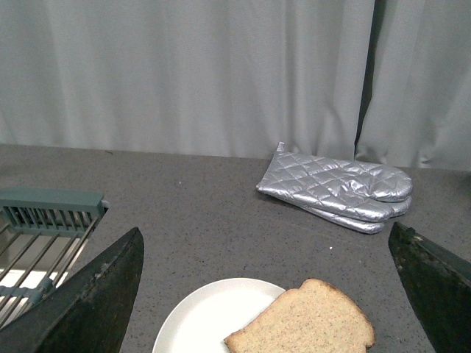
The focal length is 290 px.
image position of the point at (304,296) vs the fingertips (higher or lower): Lower.
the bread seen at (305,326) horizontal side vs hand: Right.
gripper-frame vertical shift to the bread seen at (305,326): Down by 8.7 inches.
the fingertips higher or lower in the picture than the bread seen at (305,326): Higher.
